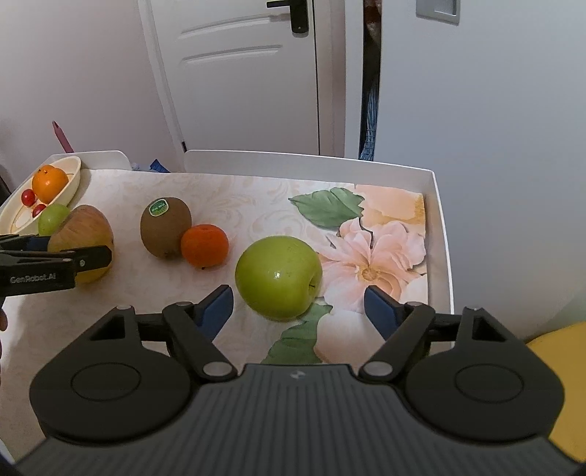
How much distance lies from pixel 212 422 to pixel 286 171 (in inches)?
9.97

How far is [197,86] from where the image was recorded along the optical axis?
1116mm

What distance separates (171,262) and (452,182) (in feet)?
1.11

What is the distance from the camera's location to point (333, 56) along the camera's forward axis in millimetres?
896

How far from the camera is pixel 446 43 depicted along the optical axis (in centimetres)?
19.7

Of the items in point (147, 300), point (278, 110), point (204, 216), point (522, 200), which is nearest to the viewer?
point (147, 300)

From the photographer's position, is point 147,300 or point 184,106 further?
point 184,106

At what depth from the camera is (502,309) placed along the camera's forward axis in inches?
19.70

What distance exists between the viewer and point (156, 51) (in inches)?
39.28

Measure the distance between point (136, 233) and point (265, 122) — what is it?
106.2cm

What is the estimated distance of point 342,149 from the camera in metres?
1.19

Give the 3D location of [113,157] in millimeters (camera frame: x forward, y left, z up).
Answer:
(326, 268, 103)

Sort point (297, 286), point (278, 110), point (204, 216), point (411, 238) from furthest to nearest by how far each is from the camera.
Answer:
point (278, 110), point (204, 216), point (411, 238), point (297, 286)

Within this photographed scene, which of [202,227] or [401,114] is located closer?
[202,227]

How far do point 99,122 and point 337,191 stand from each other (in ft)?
3.75

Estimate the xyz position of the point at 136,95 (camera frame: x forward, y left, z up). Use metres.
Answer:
(1.030, 0.767, 0.636)

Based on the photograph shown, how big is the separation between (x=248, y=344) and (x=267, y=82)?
1.12m

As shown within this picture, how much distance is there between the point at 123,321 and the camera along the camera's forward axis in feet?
0.24

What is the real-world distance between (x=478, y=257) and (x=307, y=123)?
0.94 m

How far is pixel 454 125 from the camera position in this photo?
0.26m

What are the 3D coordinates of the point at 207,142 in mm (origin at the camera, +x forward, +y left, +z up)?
(1349, 473, 455)

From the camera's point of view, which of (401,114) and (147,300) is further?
(401,114)

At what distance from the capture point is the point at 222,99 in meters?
1.15
